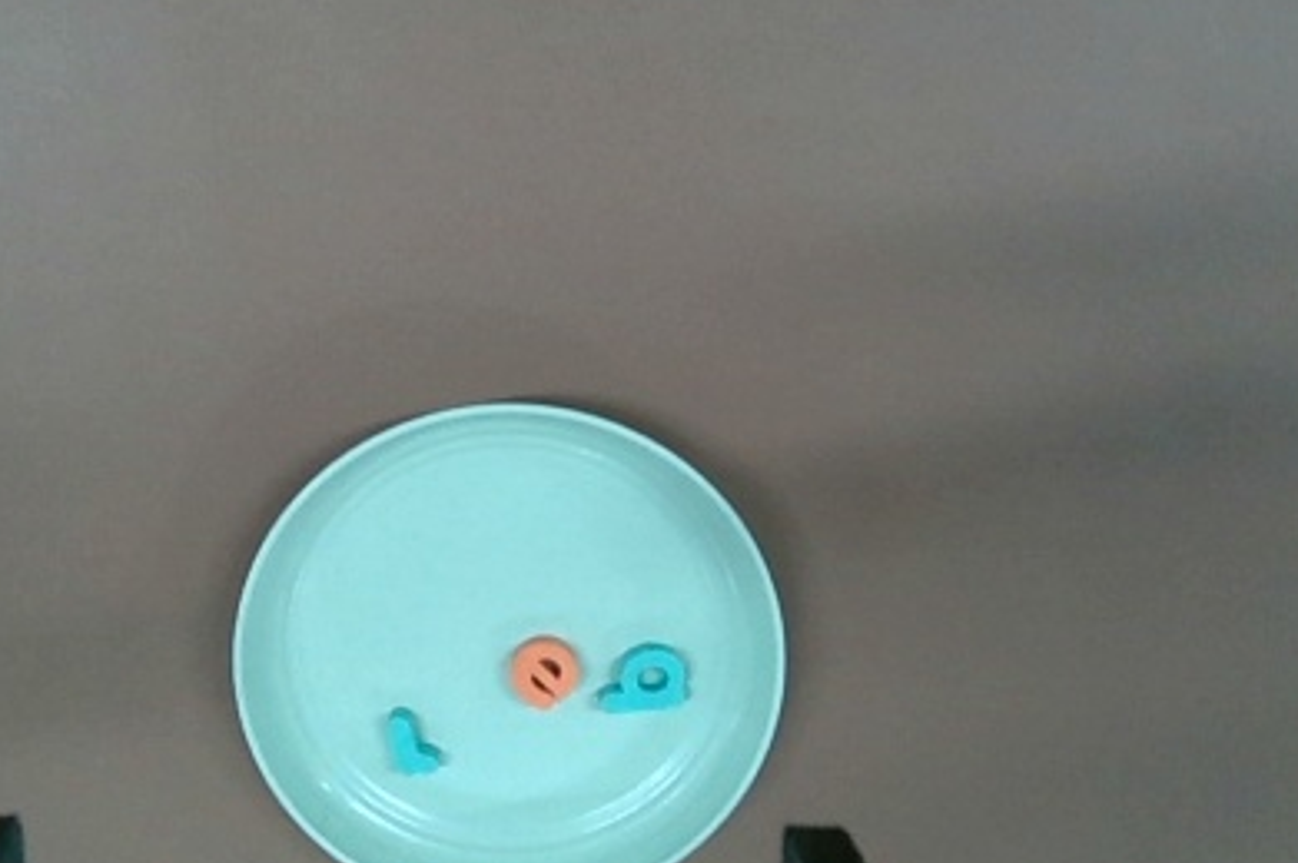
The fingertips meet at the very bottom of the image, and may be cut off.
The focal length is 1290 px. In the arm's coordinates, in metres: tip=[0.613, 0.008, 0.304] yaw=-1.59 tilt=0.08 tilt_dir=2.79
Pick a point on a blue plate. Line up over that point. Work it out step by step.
Blue plate: pixel (486, 529)
Where the gripper would land: (480, 408)
Error right in the image ≈ 0.001 m
Error up in the image ≈ -0.049 m
Image right, in the arm's axes = (cos(yaw), sin(yaw)) = (cos(-1.59), sin(-1.59)) = (-0.019, -1.000)
Image up, in the arm's axes = (-sin(yaw), cos(yaw)) = (1.000, -0.019)
Move = error right · image right + error up · image up = 0.001 · (-0.019, -1.000) + (-0.049) · (1.000, -0.019) = (-0.049, 0.000) m
New position = tip + move = (0.613, 0.008) + (-0.049, 0.000) = (0.564, 0.008) m
Distance to move = √((-0.049)² + 0.000²) = 0.049 m
Lined up to begin with (within 0.02 m)? 0.049 ≥ 0.02, so no
